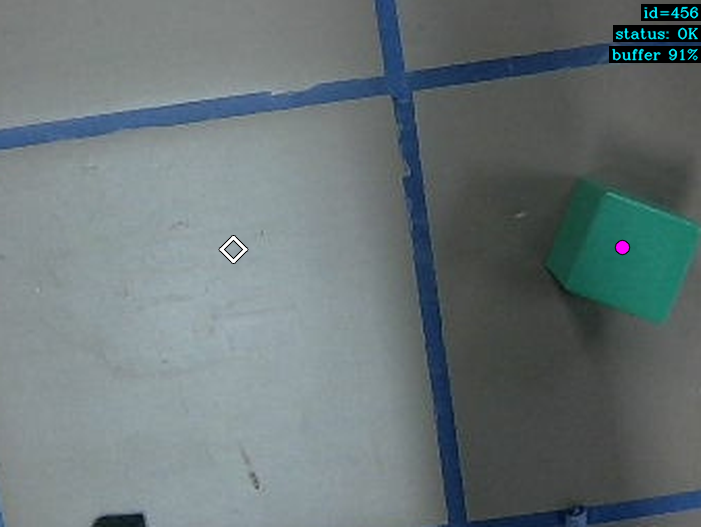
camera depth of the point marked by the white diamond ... 492 mm.
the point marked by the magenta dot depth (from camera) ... 440 mm.
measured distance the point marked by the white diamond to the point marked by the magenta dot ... 190 mm.
